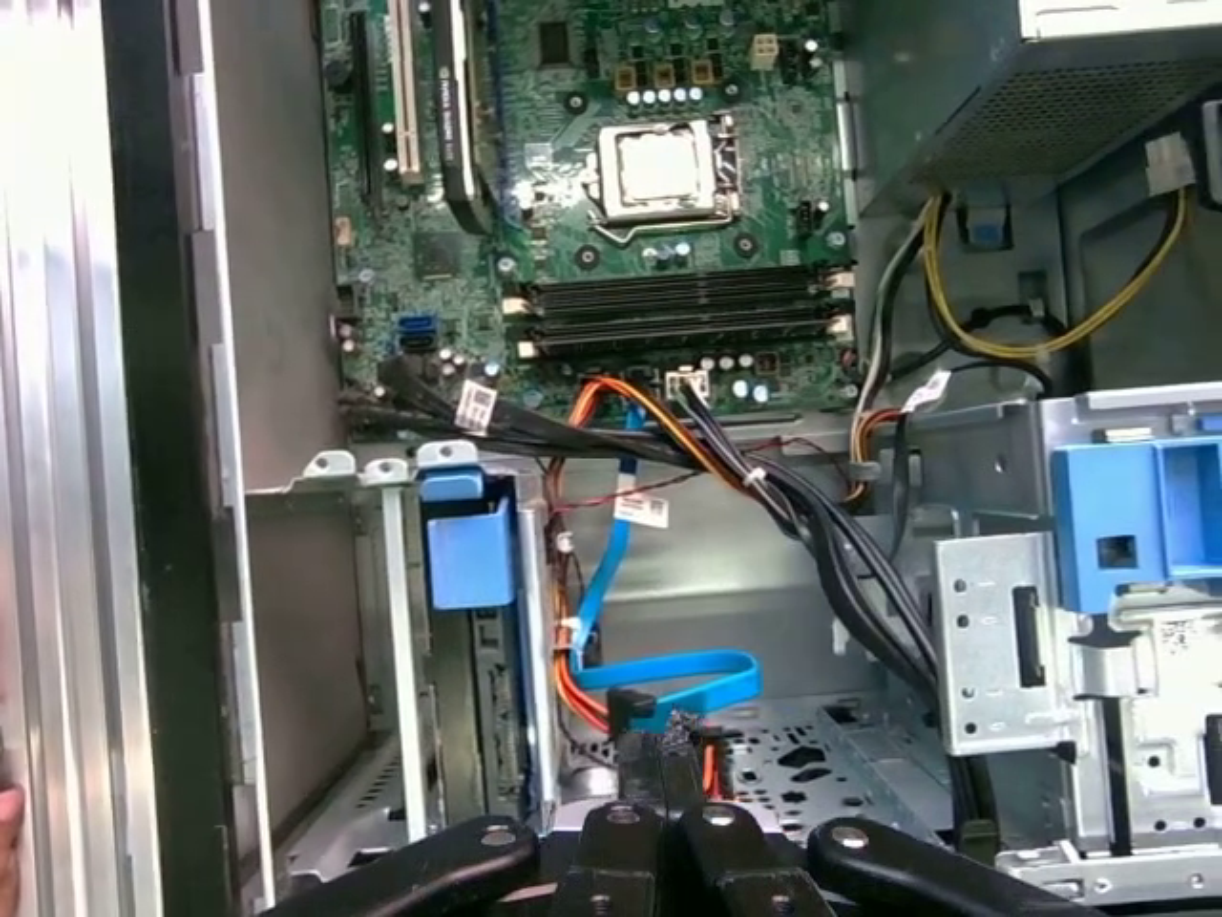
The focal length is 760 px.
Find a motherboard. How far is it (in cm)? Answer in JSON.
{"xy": [583, 186], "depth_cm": 35.8}
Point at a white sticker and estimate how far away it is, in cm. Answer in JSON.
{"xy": [478, 400], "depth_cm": 28.4}
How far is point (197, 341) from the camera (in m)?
0.203
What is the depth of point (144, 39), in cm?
20.1
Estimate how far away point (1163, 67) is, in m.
0.239
